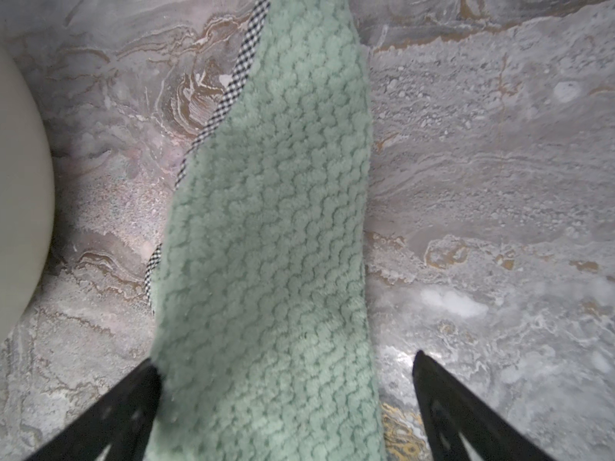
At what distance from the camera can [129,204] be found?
0.590 ft

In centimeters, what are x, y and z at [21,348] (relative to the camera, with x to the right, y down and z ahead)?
(-24.3, 9.4, 20.3)

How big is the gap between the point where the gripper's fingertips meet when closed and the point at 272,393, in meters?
0.047

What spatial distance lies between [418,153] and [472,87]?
0.041 m

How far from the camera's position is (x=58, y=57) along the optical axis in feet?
0.603

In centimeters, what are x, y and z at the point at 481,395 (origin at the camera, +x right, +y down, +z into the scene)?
(9.5, 8.5, 15.2)

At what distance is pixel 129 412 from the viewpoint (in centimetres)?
7.4

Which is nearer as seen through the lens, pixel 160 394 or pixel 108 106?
pixel 160 394

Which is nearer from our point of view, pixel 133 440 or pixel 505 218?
pixel 133 440

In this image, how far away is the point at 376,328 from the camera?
0.158 m

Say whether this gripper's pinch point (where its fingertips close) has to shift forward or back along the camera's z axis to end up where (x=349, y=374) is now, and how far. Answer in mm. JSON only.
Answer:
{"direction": "forward", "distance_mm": 53}

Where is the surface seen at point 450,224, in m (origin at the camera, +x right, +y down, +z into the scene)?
(0.078, -0.003, 0.149)

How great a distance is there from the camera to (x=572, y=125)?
138 mm

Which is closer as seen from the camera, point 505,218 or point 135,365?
point 505,218

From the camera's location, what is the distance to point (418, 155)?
0.149 m

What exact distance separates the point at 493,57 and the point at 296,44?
10.5 cm

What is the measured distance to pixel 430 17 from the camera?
0.476ft

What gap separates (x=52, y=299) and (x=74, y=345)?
4.0 cm

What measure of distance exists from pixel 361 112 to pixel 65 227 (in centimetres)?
23.3

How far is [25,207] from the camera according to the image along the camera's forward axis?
0.148m

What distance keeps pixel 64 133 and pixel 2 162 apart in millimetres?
65

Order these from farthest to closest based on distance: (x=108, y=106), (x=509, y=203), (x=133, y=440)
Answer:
(x=108, y=106) → (x=509, y=203) → (x=133, y=440)

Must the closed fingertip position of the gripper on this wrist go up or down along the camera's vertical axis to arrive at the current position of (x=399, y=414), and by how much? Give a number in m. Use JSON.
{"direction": "down", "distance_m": 0.052}

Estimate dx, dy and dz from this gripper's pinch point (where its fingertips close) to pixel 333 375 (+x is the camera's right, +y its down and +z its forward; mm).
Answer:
(20, 26, 50)

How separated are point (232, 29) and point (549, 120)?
18.6 centimetres

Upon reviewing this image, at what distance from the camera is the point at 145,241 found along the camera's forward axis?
179 millimetres

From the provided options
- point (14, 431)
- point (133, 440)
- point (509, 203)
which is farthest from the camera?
point (14, 431)
